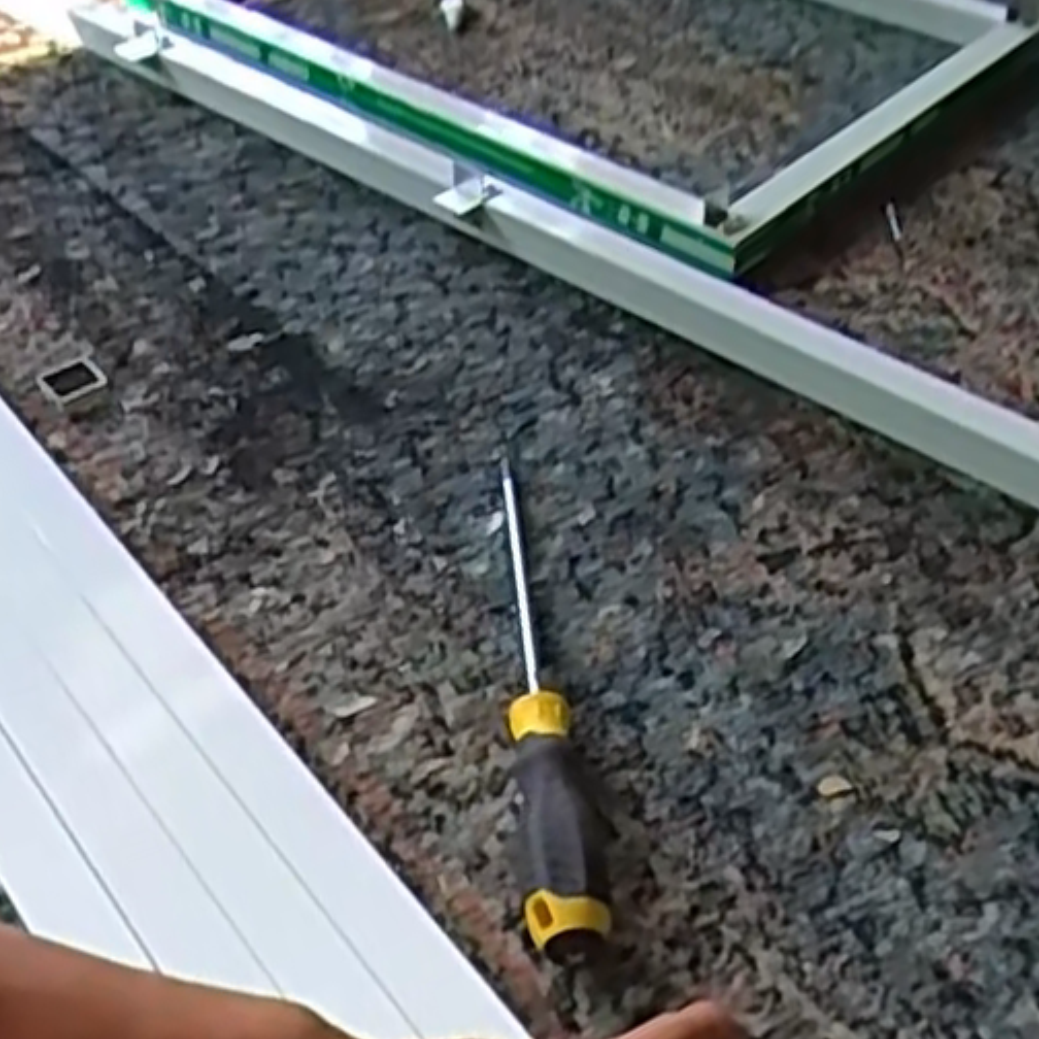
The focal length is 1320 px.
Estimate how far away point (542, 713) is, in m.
0.494
